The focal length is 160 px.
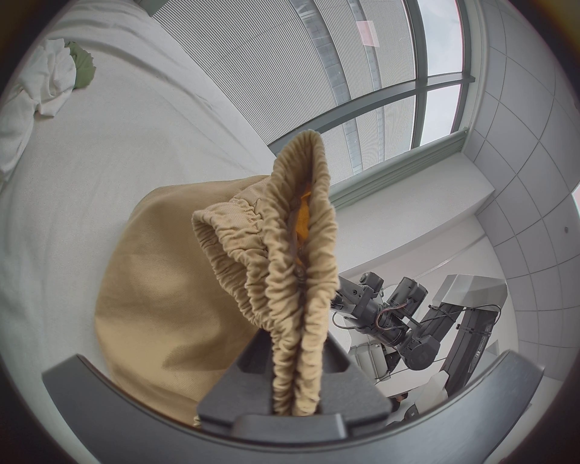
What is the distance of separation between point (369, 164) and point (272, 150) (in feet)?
3.66

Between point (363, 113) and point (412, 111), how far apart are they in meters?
0.69

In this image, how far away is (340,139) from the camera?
1.24m

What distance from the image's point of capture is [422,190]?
1582 millimetres

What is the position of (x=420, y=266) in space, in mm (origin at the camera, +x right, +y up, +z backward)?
(1974, -516, -1882)

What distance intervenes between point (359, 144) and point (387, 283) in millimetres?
1900

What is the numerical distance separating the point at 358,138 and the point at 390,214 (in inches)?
38.71

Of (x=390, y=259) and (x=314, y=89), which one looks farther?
(x=390, y=259)

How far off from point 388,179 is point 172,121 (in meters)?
2.08

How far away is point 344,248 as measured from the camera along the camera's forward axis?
5.944 feet

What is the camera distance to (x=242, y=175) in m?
0.47

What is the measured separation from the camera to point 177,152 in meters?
0.24

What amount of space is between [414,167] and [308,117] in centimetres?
152.0

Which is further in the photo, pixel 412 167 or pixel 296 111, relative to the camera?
pixel 412 167

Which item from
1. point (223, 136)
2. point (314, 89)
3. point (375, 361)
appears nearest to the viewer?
point (223, 136)

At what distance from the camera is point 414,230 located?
1.55 m

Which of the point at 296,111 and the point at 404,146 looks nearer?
the point at 296,111

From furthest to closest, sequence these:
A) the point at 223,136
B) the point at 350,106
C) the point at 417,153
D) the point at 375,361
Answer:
the point at 375,361
the point at 417,153
the point at 350,106
the point at 223,136

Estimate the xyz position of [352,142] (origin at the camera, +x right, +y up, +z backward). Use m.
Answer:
(0.601, 0.852, -1.289)

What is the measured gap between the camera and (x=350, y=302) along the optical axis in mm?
232

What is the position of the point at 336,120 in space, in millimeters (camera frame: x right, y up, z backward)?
(378, 890, -1049)

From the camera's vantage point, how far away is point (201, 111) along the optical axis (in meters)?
0.36

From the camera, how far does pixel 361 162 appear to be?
5.018ft
